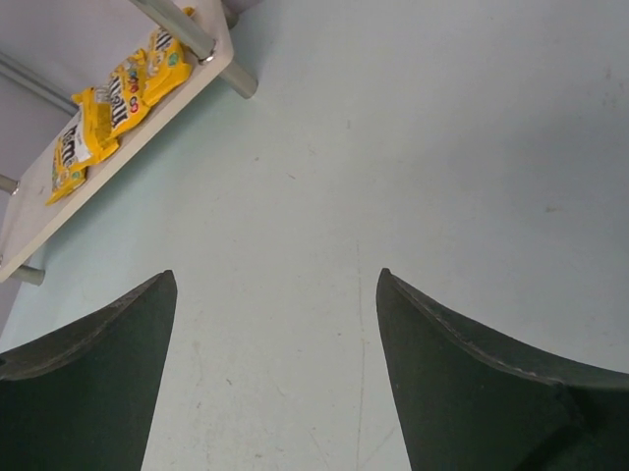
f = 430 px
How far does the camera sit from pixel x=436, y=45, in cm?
Depth: 34 centimeters.
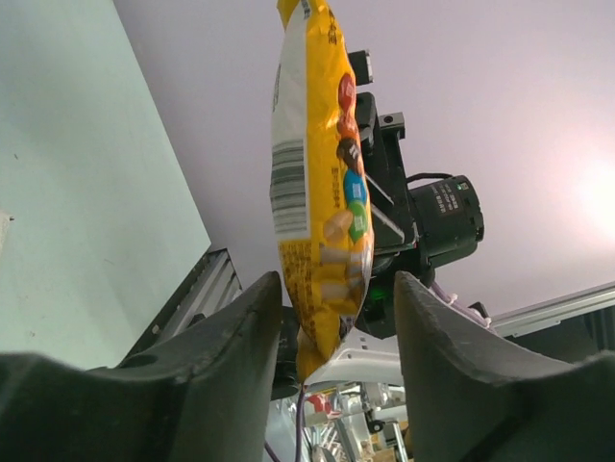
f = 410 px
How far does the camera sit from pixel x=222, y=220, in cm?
Depth: 74 centimeters.
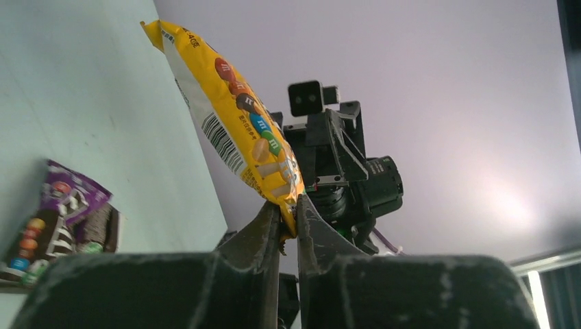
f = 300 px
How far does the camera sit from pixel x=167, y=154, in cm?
Depth: 52 centimeters.
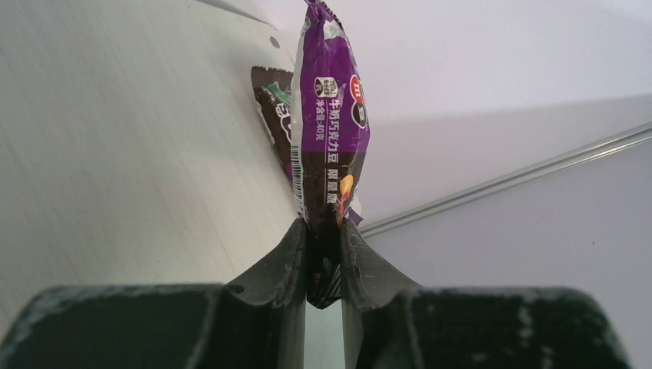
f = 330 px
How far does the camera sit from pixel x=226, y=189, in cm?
Depth: 19 centimeters.
